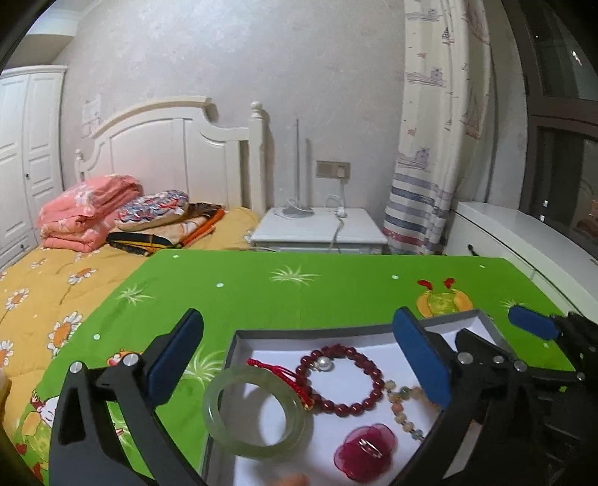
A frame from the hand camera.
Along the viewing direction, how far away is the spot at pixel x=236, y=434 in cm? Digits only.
13.4
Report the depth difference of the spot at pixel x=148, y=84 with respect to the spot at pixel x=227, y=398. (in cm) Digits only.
77.5
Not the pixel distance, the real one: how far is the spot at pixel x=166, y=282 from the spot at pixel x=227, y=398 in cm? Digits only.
24.6
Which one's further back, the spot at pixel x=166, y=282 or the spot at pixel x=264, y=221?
spot at pixel x=264, y=221
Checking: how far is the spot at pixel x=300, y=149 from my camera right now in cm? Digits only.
110.3
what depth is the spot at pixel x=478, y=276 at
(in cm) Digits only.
33.5
